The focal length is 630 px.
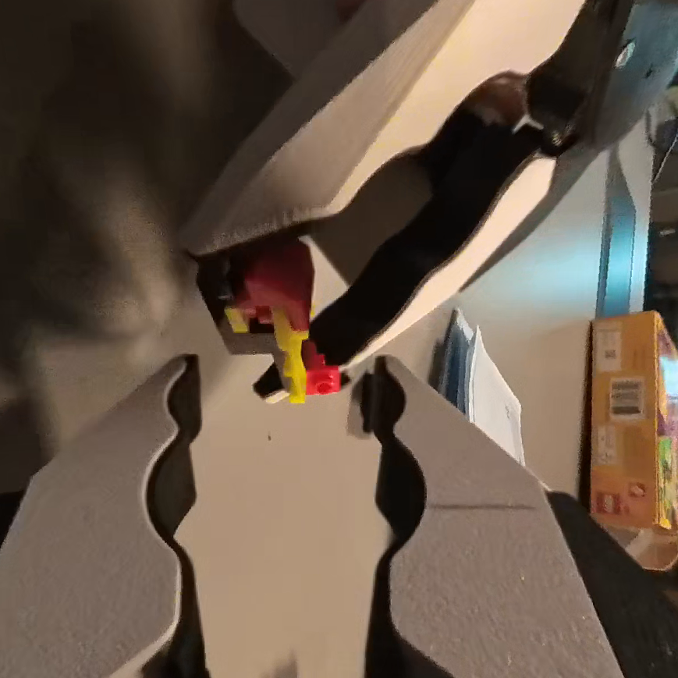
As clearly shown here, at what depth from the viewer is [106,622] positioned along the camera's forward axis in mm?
68

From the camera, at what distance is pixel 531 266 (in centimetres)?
40.0

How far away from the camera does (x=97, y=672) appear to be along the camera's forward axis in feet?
0.202

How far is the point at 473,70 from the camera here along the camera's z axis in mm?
126

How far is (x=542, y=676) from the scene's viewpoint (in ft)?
0.215

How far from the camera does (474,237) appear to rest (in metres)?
0.169

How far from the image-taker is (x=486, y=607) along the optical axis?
74 millimetres

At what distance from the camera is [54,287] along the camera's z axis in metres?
0.134
